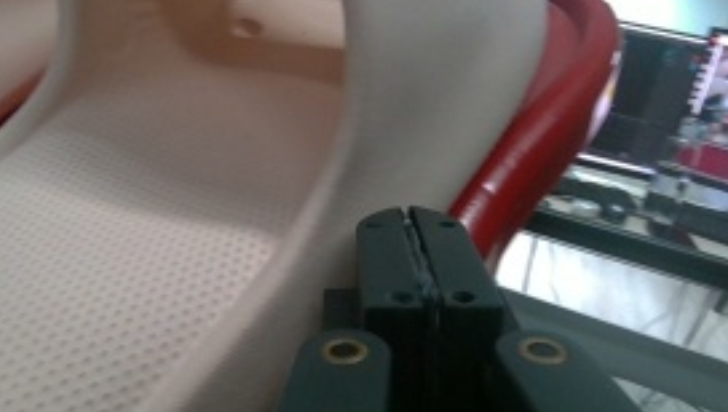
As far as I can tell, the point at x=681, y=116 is 4.7 feet from the camera.
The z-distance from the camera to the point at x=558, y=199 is 4.2 feet.
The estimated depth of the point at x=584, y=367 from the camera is 0.2 feet.
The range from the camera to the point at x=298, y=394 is 0.2 feet.
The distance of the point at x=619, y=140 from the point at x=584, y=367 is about 5.1 feet.
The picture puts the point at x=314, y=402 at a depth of 0.2 feet.
